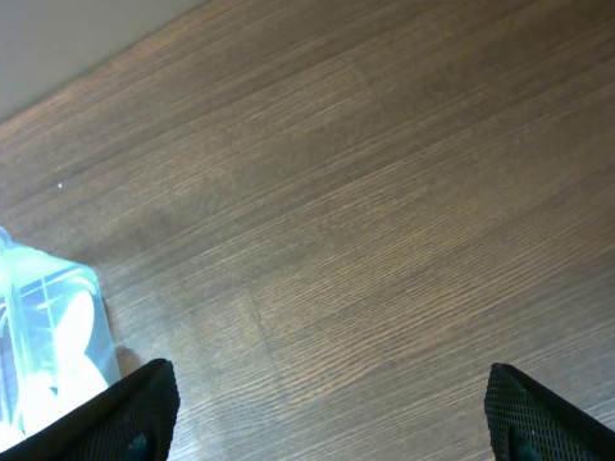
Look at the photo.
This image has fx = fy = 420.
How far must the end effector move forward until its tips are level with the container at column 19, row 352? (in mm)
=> It's 123 millimeters.
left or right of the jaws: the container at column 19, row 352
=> It's left for the container at column 19, row 352.
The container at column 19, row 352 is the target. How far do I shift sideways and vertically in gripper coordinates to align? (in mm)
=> Move the gripper 189 millimeters to the left and 101 millimeters down.
